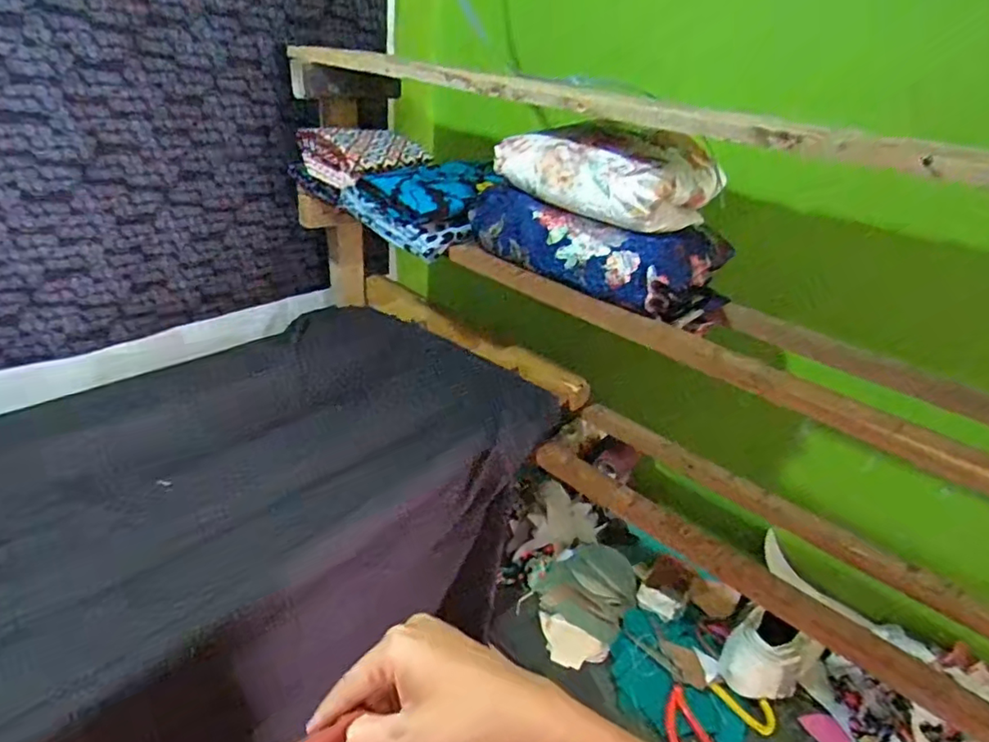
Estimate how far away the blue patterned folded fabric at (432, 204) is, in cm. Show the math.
Opposite edges: (339, 201), (505, 182)
Physical span ≈ 25.6 cm
Span in pixels = √((505 - 339)² + (201 - 182)²) = 167 px
Focal length ≈ 580 px
Depth = focal length · physical span / span in pixels = 580 · 25.6 / 167 = 88.9 cm
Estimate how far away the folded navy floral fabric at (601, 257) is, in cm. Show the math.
Opposite edges: (468, 216), (728, 301)
Physical span ≈ 36.6 cm
Span in pixels = √((728 - 468)² + (301 - 216)²) = 274 px
Depth = focal length · physical span / span in pixels = 580 · 36.6 / 274 = 77.5 cm
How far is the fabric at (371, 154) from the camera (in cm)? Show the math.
Opposite edges: (302, 161), (431, 156)
Physical span ≈ 22.1 cm
Span in pixels = √((431 - 302)² + (161 - 156)²) = 129 px
Depth = focal length · physical span / span in pixels = 580 · 22.1 / 129 = 99.4 cm
